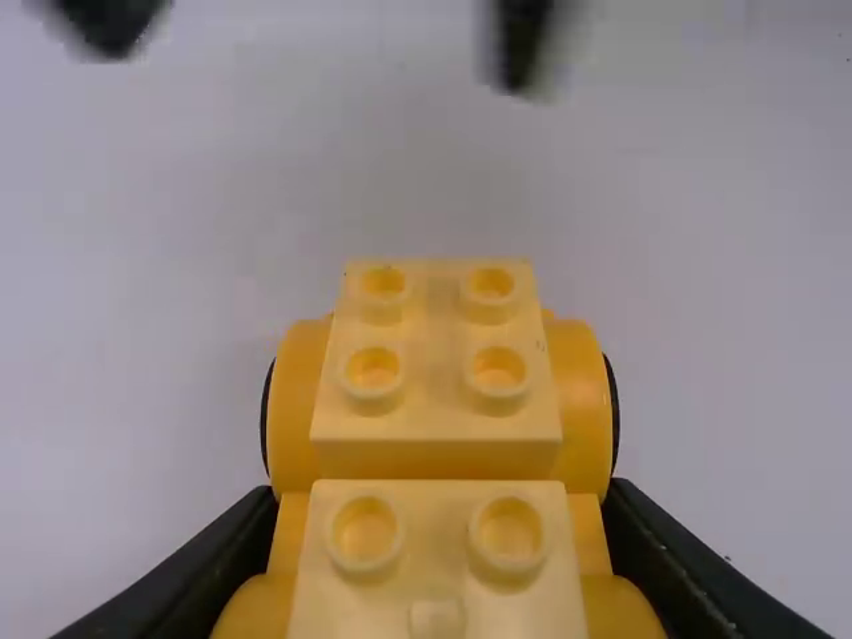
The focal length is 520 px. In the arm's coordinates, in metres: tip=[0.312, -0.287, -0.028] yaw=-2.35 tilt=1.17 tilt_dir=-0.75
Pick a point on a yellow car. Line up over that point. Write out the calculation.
Yellow car: pixel (437, 424)
Where the gripper would land: (440, 513)
Gap right in the picture ≈ 0.002 m
Gap up in the picture ≈ -0.001 m
Picture right, in the arm's axes = (cos(yaw), sin(yaw)) = (cos(-2.35), sin(-2.35)) = (-0.703, -0.711)
Picture up, in the arm's axes = (-sin(yaw), cos(yaw)) = (0.711, -0.703)
Move = gap right · picture right + gap up · picture up = 0.002 · (-0.703, -0.711) + (-0.001) · (0.711, -0.703) = (-0.002, -0.001) m
New position = tip + move = (0.312, -0.287) + (-0.002, -0.001) = (0.310, -0.288) m
Length of the move = √((-0.002)² + (-0.001)²) = 0.002 m
Lined up already (within 0.02 m)? 0.002 < 0.02, so yes
